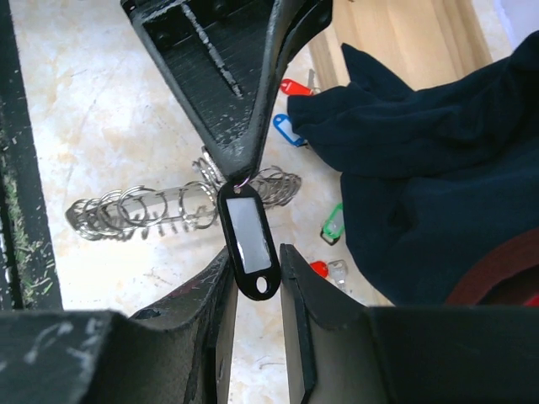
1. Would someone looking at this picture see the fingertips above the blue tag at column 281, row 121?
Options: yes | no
no
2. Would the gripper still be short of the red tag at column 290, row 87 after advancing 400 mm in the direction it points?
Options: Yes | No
No
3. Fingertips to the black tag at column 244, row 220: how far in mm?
23 mm.
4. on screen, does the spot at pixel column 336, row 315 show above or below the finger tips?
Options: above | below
below
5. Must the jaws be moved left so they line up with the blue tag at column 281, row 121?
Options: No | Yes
No
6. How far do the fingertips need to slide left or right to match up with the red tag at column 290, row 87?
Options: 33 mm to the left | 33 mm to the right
33 mm to the right
